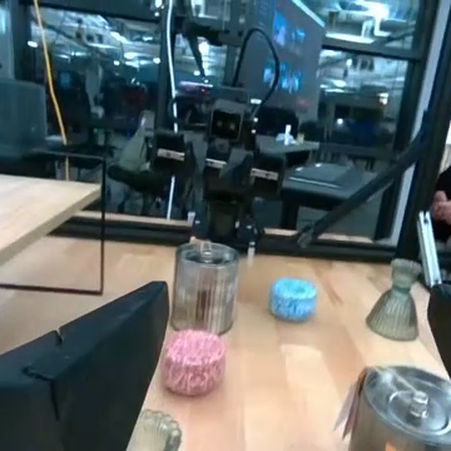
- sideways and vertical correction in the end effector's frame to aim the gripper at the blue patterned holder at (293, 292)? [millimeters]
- right by 33 mm; down by 199 mm
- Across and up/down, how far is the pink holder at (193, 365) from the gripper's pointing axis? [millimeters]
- left by 68 mm; down by 176 mm
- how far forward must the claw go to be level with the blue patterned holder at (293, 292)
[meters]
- 0.369 m
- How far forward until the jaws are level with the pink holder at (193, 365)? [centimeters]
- 19.5 cm
